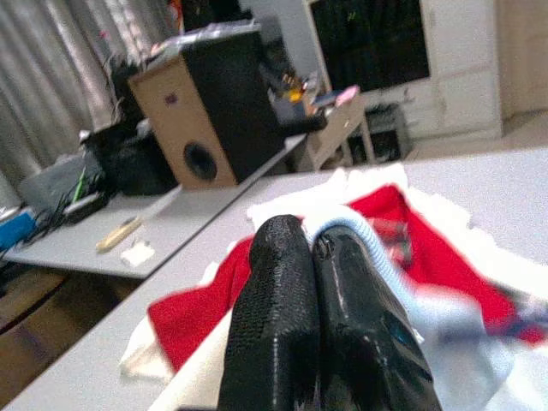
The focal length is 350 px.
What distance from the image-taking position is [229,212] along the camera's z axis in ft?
2.550

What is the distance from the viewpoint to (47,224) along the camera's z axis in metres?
1.158

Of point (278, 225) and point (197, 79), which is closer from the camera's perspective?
point (278, 225)

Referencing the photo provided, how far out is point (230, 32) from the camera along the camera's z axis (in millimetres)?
881

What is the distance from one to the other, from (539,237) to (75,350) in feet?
2.134

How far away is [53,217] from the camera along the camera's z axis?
1.178 metres

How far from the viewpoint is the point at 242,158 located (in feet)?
3.005

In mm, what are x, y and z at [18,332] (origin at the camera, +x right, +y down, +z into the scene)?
(-739, 373, 1002)

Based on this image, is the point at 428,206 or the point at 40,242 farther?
the point at 40,242

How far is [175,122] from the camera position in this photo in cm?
91.2

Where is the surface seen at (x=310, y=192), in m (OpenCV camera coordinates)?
(0.076, -0.025, 0.690)

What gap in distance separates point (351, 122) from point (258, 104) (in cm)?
53.6

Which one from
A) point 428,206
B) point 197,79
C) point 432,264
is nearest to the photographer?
point 432,264

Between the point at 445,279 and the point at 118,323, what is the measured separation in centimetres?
47.8

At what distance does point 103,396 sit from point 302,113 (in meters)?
1.010

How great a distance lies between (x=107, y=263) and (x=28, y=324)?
0.497 metres

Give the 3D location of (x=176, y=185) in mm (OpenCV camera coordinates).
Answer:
(-302, -62, 1090)

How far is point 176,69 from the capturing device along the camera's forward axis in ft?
2.661

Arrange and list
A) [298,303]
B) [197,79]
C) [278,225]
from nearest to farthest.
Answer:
[298,303], [278,225], [197,79]

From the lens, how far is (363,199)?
1.509 feet

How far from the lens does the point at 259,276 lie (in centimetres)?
7.0

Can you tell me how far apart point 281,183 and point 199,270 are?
315 millimetres

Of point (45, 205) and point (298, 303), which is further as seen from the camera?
point (45, 205)
